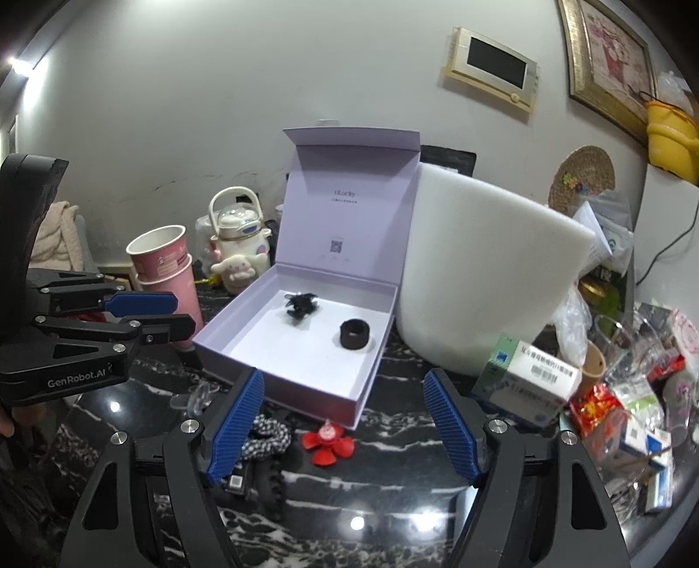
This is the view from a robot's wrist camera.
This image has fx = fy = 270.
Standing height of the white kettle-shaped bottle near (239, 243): 15.9 cm
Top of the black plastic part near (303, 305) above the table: 3.9 cm
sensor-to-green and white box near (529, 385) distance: 24.0 cm
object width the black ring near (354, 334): 4.0 cm
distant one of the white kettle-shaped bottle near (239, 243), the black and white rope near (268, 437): the white kettle-shaped bottle
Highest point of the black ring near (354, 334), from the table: 2.9 cm
